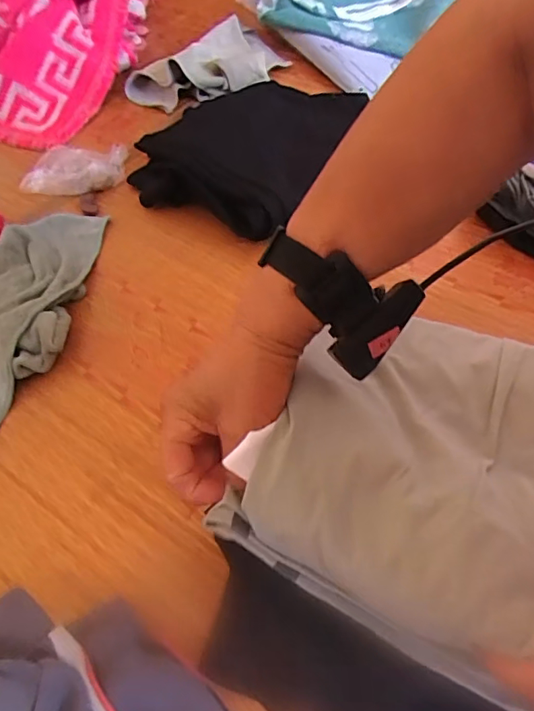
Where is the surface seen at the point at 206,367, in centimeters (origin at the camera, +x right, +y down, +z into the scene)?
(-3.7, 0.7, 29.2)

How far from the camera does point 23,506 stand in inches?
15.36

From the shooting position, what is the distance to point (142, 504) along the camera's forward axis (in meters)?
0.389

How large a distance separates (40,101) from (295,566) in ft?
2.618

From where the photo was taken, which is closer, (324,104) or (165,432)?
(165,432)

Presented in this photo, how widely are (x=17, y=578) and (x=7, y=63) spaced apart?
29.28 inches

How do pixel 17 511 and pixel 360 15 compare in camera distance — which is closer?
pixel 17 511

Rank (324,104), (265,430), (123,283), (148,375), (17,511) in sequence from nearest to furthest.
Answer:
(265,430), (17,511), (148,375), (123,283), (324,104)

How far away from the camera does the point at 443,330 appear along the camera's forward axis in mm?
409

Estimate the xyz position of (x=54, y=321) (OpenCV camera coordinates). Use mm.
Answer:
(-205, -33, 464)

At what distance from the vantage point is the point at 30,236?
0.533m

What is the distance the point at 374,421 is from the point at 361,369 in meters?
0.038

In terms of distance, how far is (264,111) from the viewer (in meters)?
0.703

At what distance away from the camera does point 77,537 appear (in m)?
0.375

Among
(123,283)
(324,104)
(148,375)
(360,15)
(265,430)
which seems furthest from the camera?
(360,15)

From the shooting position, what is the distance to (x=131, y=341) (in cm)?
48.8

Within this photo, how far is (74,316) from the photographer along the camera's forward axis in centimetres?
51.2

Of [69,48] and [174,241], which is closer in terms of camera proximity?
[174,241]

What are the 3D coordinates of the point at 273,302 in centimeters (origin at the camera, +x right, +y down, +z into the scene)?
(0.3, -3.1, 28.6)

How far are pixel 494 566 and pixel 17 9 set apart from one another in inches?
37.89

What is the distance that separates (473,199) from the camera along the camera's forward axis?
26.7 cm

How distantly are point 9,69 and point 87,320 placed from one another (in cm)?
49.8

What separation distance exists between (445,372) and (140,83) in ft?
2.270
